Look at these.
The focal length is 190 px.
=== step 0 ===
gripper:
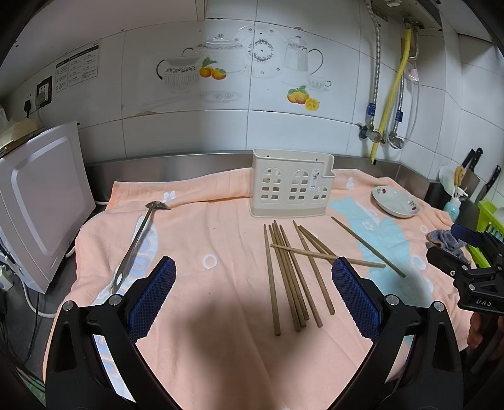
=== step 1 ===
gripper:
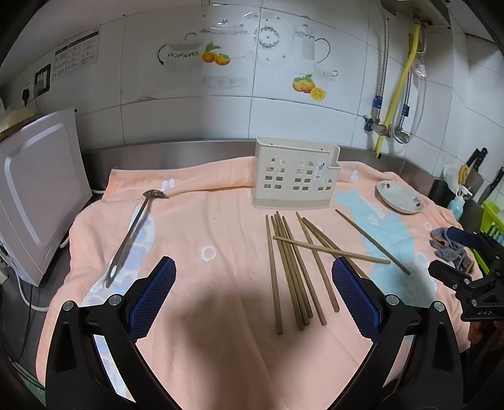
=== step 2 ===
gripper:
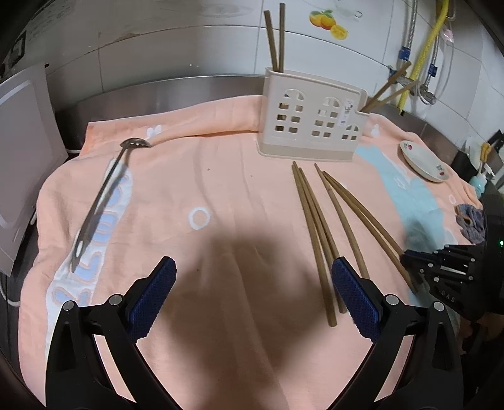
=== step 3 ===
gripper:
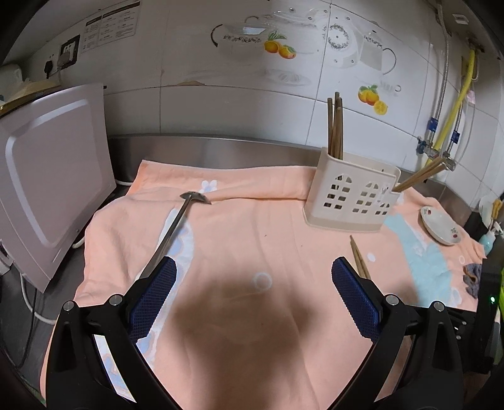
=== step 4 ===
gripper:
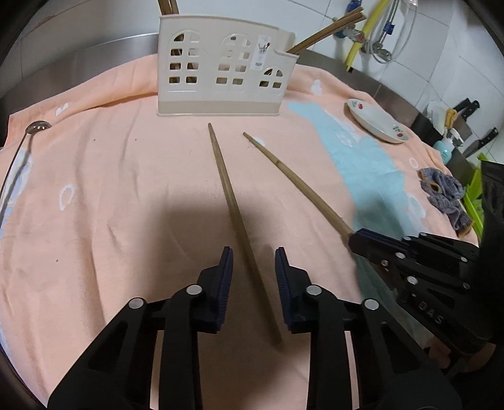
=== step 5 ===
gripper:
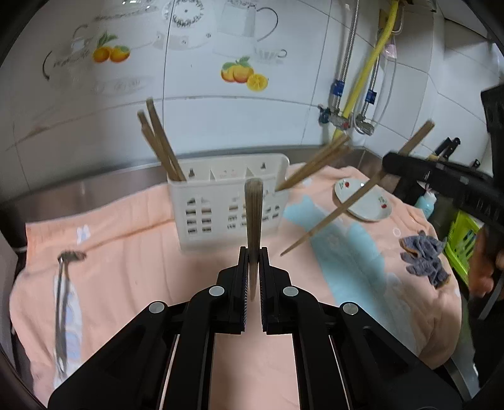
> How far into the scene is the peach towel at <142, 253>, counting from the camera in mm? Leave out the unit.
286
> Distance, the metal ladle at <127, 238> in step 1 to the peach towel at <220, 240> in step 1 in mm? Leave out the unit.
170
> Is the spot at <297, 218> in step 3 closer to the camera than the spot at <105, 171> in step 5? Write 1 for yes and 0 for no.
0
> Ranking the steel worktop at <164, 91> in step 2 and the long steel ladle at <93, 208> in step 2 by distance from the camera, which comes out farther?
steel worktop
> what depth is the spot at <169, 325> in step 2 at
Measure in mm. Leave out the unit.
131
